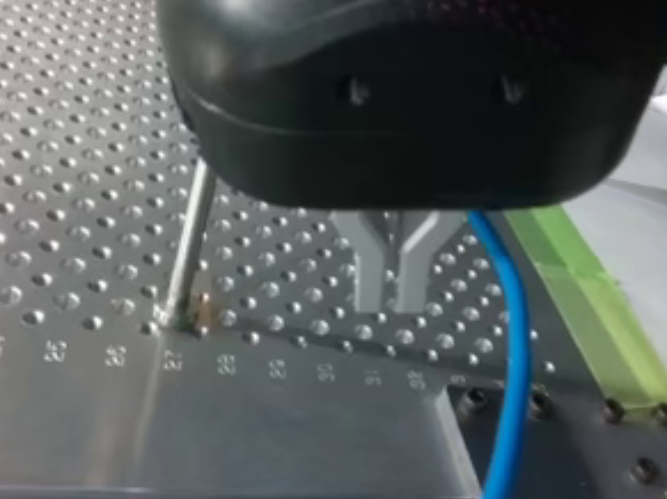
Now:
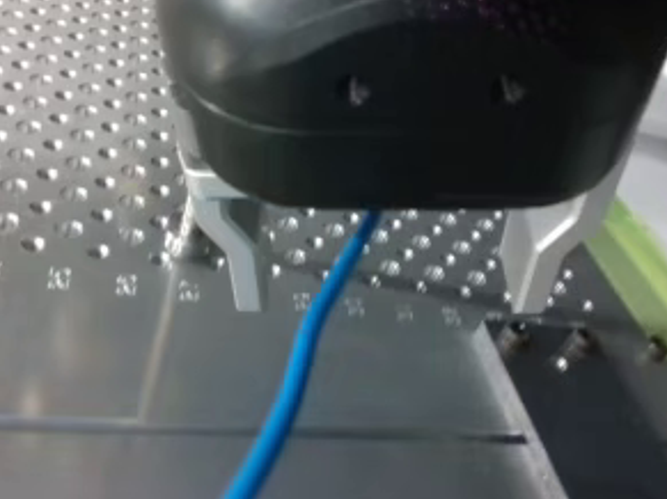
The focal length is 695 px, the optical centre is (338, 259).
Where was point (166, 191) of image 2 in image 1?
[158, 259]
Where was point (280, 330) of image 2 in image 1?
[254, 398]
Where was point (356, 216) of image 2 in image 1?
[334, 279]
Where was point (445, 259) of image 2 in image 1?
[417, 322]
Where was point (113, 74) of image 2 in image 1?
[116, 138]
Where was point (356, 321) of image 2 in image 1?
[326, 387]
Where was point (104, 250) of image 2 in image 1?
[97, 321]
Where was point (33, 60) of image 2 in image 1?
[42, 127]
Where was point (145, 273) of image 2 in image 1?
[133, 344]
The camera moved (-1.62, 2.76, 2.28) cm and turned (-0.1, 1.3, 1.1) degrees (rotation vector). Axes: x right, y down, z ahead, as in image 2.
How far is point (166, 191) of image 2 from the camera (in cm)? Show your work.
Same point in image 1: (158, 259)
Lens distortion: small
Without the rotation = (158, 259) rotated by (0.1, -1.3, -1.1) degrees = (141, 261)
Shift in y = 261 - 191 = 70 px
Pixels from centre = 261 - 259 = 2 px
Depth = (focal length * move down - pixels from centre * move ahead) / shift = (695 * 2.76 - 2 * 2.28) / 70 = (1918.2 - 4.56) / 70 = 1913.64 / 70 = 27.3 cm
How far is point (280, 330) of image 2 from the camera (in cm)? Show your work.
Same point in image 1: (254, 398)
Lens distortion: small
Without the rotation = (254, 398) rotated by (0.1, -1.3, -1.1) degrees = (241, 399)
Shift in y = 399 - 330 = 69 px
Pixels from centre = 399 - 259 = 140 px
Depth = (focal length * move down - pixels from centre * move ahead) / shift = (695 * 2.76 - 140 * 2.28) / 69 = (1918.2 - 319.2) / 69 = 1599 / 69 = 23.2 cm
